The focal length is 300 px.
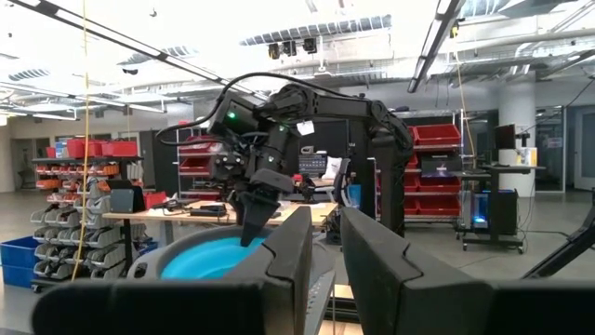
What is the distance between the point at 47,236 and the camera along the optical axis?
2715mm

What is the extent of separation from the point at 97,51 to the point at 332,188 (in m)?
3.451

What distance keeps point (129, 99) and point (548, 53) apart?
6186 millimetres

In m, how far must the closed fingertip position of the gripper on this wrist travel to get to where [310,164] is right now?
4.157

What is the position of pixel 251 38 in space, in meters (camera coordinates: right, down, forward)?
(-0.556, -1.505, 3.437)

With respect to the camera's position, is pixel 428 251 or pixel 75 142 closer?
pixel 75 142

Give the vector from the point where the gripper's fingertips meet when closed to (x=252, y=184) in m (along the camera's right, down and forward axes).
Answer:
(-0.079, 0.002, 0.326)

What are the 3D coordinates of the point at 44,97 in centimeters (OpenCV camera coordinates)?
(-417.6, -118.8, 486.0)

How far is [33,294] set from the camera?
2.681 meters

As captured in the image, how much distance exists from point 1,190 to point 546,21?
807.6cm

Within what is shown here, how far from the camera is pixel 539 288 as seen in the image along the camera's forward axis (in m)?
0.035

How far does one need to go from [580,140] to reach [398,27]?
3548 millimetres

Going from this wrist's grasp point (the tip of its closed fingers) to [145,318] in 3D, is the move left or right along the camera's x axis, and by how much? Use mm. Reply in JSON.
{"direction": "left", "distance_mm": 28}

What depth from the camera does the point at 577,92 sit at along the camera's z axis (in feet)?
14.797

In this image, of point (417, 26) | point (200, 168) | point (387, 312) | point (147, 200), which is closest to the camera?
point (387, 312)

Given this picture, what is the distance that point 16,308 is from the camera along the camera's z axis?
2461 mm

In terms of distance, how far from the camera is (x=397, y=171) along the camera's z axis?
61.6cm

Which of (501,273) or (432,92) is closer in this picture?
(501,273)

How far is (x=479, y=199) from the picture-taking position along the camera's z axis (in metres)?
3.507

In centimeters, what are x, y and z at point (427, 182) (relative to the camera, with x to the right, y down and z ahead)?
(166.4, 16.7, 392.8)

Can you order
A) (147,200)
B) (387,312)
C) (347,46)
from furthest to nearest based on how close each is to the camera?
1. (347,46)
2. (147,200)
3. (387,312)

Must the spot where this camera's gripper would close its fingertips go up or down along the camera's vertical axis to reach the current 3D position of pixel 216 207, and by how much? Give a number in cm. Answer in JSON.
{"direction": "down", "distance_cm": 26.4}

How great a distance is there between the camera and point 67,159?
8.538 ft

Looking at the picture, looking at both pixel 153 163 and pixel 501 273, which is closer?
pixel 501 273

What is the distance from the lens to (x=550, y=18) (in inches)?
133.78

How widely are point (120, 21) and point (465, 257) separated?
436.6 centimetres

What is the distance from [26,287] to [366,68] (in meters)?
4.600
